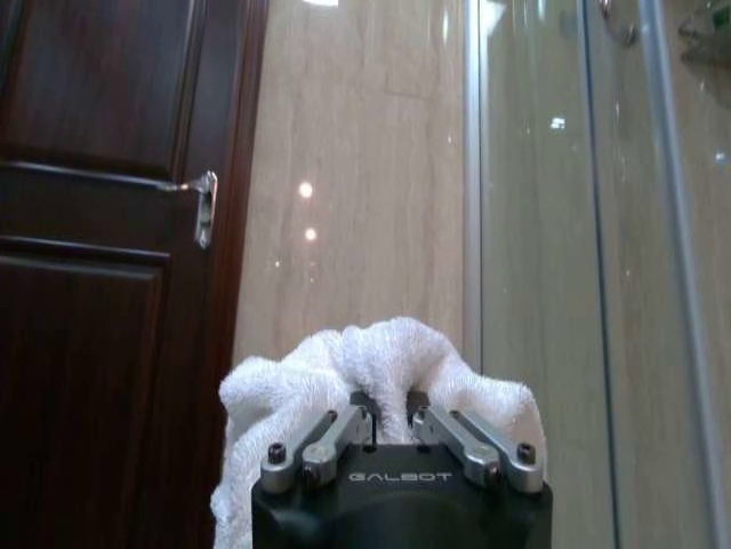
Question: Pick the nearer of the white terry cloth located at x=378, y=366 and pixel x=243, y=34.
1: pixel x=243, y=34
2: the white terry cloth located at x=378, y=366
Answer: 2

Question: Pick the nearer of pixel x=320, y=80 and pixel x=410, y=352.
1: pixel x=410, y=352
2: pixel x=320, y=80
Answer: 1

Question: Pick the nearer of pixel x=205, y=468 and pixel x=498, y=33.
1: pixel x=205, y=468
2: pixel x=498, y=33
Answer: 1

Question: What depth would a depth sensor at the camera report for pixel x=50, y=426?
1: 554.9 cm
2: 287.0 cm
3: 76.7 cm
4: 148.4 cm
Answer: 3

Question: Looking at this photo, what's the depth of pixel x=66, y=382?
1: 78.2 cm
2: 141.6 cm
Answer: 1

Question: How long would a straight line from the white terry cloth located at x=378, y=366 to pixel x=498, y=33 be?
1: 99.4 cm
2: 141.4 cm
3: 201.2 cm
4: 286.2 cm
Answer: 1

